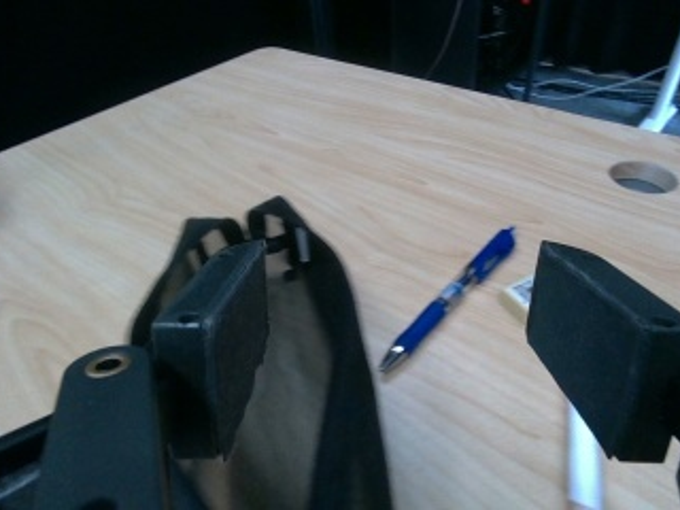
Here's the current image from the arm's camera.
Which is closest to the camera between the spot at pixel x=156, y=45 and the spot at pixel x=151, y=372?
That's the spot at pixel x=151, y=372.
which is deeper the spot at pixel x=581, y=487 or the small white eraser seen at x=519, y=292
The more distant is the small white eraser seen at x=519, y=292.
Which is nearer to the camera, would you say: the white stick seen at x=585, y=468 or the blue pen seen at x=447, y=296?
The white stick is in front.
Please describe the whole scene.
A light wood-grain table fills most of the view, with several small items lying on it and an open, dark-edged pouch-like object near the front. Black gripper jaws reach in from the left and right. The background is dark, with some cables on the floor at the upper right.
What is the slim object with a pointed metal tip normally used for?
Writing or drawing
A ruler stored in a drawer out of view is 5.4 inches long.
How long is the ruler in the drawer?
5.4 inches
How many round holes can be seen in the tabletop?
There is one round hole in the tabletop.
